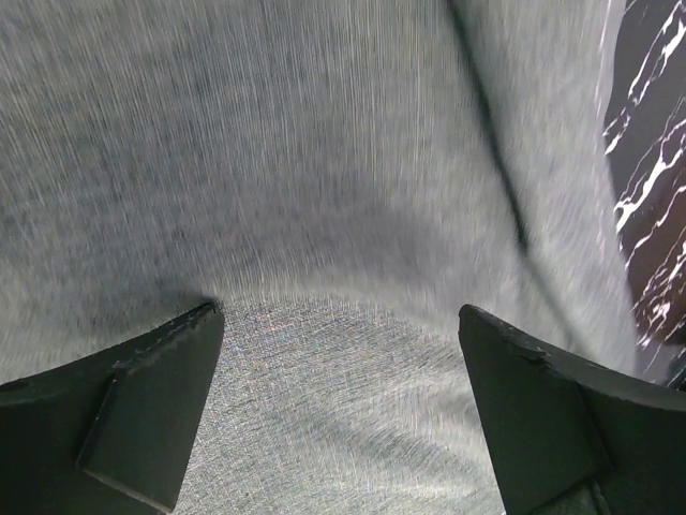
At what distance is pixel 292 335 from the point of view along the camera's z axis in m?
0.168

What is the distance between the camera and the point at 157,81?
11.4 centimetres

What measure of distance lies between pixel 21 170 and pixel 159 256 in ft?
0.137

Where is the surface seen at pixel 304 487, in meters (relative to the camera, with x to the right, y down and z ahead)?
(-0.021, 0.117, 0.215)

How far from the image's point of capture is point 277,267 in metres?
0.152

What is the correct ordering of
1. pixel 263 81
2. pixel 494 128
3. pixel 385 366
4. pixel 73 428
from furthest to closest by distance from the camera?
pixel 385 366 → pixel 494 128 → pixel 263 81 → pixel 73 428

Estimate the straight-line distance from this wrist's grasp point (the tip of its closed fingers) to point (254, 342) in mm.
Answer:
38

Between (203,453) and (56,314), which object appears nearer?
(56,314)

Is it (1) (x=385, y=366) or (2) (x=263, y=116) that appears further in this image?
(1) (x=385, y=366)

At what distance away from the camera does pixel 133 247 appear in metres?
0.128

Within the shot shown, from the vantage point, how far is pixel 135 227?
4.97 inches

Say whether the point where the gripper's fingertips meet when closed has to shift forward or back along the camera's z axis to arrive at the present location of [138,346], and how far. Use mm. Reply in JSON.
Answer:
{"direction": "back", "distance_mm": 49}

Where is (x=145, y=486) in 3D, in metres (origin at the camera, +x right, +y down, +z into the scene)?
(-0.046, 0.051, 0.094)

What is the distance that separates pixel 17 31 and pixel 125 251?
60mm

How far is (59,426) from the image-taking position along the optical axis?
65 mm

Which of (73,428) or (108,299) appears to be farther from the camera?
(108,299)

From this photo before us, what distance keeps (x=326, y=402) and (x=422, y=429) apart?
7.7 centimetres

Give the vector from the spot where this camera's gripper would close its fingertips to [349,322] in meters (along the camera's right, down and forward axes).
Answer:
(0.004, 0.006, 0.028)

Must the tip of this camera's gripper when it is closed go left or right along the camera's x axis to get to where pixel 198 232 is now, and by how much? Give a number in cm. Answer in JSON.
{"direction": "left", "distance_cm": 4.5}

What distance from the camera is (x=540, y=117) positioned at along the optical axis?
6.49 inches

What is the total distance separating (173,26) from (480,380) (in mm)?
133

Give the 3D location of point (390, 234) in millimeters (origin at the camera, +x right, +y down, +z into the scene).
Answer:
(19, -11, 168)

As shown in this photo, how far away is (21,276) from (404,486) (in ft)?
0.768

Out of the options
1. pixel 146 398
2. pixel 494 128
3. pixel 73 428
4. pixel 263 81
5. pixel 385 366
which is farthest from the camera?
pixel 385 366

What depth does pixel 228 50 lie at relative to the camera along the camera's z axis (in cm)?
11.9

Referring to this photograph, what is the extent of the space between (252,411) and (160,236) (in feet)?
0.288

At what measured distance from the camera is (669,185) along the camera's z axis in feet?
0.827
